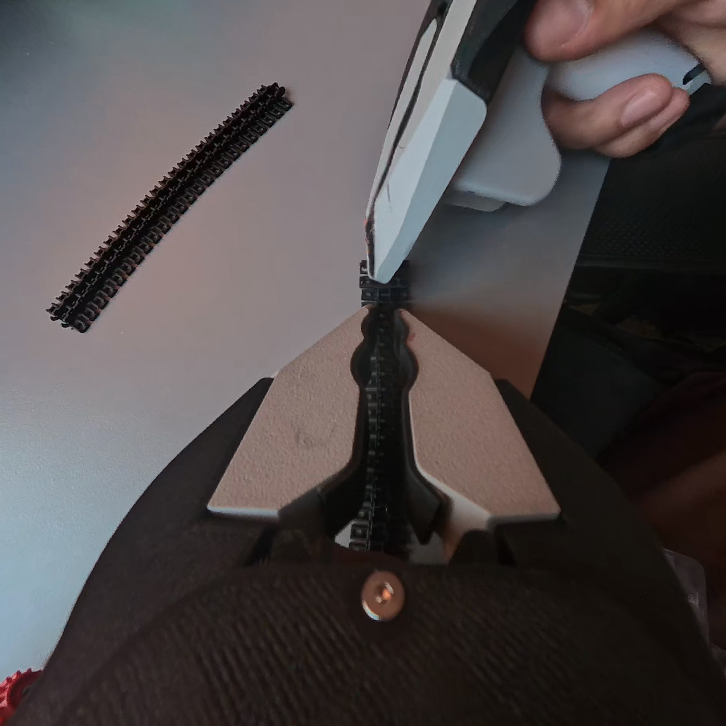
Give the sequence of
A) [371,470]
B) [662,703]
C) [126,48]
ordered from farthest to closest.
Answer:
[126,48], [371,470], [662,703]

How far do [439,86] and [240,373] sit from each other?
0.128 metres

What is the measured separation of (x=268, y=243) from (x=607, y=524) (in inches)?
6.46

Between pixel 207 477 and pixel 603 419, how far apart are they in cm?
27.2

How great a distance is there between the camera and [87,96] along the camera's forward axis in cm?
20.0

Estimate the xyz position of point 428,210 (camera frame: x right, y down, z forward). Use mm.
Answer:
(23, -52, 117)

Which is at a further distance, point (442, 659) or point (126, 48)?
point (126, 48)

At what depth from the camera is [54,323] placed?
0.173 meters

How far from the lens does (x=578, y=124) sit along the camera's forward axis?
0.134m

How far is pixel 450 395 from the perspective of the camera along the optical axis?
0.089 metres

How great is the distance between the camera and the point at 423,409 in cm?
8.6

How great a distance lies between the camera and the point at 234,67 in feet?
0.643

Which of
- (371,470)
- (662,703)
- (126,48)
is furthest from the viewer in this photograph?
(126,48)

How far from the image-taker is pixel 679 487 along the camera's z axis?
0.181m

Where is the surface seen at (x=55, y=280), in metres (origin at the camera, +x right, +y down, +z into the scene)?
(-0.143, -0.040, 0.178)

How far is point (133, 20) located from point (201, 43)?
0.155 feet

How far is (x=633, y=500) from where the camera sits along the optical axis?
199 mm

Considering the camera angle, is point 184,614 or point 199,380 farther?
point 199,380

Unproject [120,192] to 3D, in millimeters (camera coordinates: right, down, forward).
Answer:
(-120, -87, 185)

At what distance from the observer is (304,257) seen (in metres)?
0.168

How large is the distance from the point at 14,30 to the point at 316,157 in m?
0.206

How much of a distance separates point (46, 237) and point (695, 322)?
19.42 inches

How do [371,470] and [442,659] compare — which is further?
[371,470]
